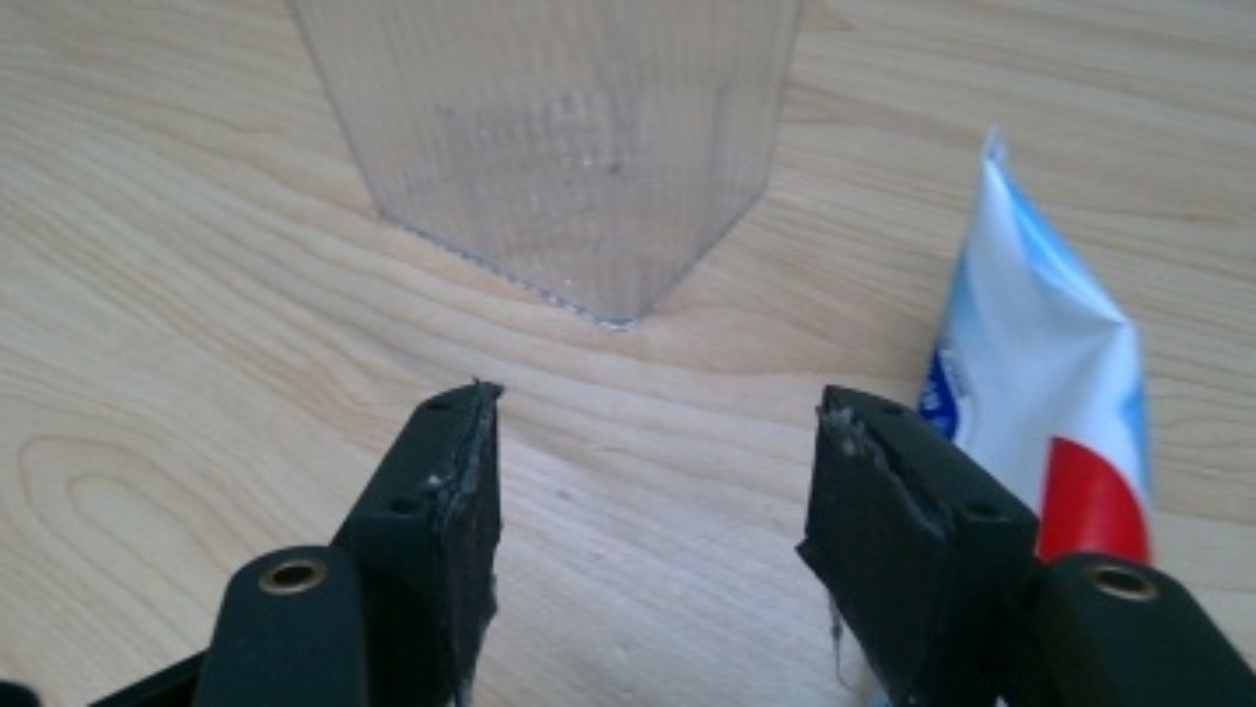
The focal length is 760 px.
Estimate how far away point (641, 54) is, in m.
0.145
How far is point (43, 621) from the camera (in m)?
0.164
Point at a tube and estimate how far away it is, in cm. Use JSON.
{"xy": [1047, 390], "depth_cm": 14.0}
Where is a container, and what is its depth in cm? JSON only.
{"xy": [554, 145], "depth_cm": 16.3}
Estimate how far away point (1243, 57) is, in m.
0.258
